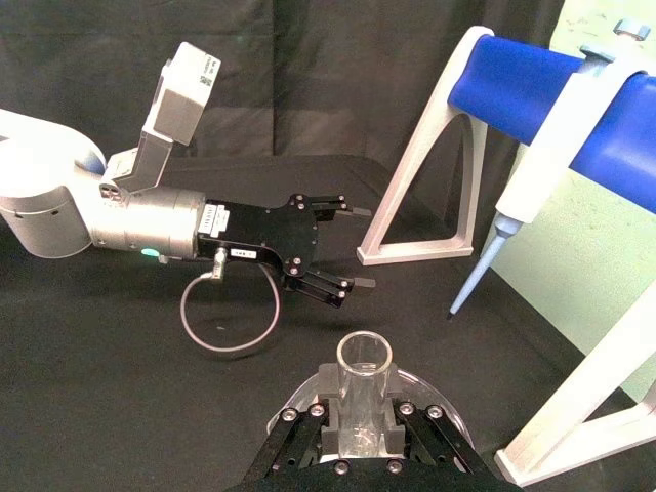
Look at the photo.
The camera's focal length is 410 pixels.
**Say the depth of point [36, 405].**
309 millimetres

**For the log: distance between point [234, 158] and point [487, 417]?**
590 millimetres

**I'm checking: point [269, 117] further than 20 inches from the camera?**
yes

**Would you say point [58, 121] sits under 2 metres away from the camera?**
yes

